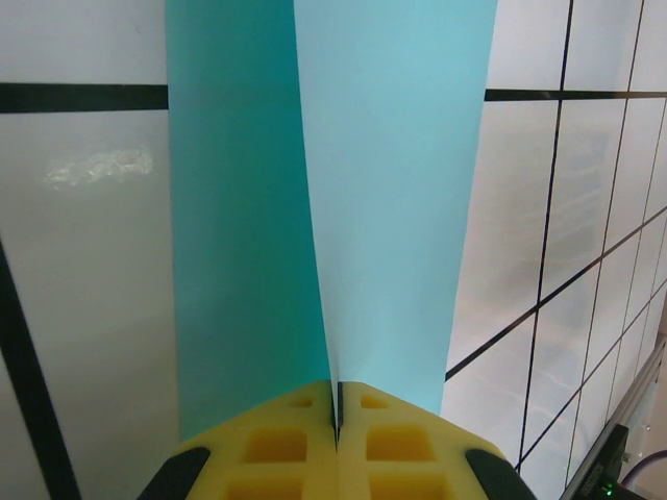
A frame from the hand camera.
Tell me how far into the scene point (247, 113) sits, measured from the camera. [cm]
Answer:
7.7cm
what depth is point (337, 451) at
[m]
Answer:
0.063m
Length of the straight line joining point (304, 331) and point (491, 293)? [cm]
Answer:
10.0cm
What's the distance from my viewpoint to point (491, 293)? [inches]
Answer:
6.6in
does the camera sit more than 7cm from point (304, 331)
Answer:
Yes
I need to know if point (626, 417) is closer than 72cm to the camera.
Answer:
Yes
